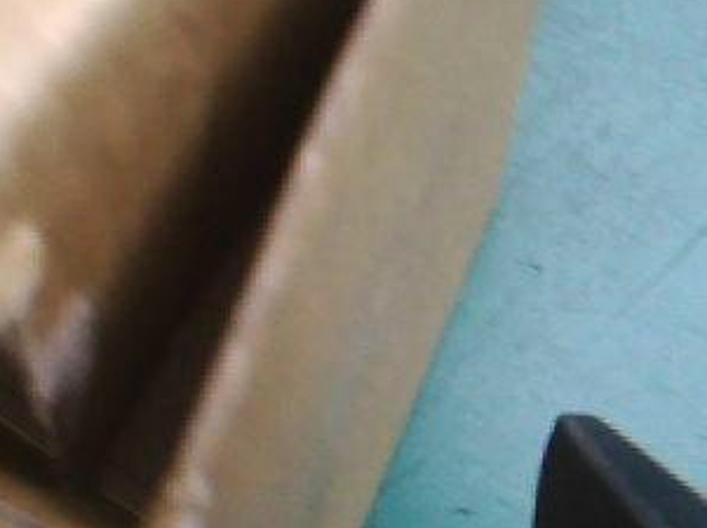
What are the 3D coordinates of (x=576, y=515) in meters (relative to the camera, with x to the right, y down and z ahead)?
(0.020, 0.023, 0.113)

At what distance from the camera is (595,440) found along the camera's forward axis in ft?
0.382

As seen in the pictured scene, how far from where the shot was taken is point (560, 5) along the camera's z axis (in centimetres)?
28.2

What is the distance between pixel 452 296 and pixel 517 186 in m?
0.037

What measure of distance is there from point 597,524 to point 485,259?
0.534 feet

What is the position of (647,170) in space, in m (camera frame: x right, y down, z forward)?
(0.066, -0.022, 0.273)

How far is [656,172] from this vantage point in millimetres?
273

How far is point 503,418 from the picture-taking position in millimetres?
260

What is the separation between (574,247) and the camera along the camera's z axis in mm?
269

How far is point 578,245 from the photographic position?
26.9 cm

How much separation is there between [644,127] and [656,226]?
2.3cm

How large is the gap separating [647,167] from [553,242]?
0.091 feet

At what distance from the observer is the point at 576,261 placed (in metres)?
0.268

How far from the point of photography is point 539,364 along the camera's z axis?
26.3 centimetres

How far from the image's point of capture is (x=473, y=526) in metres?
0.255

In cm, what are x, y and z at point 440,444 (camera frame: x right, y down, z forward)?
(1.8, 3.9, 25.9)
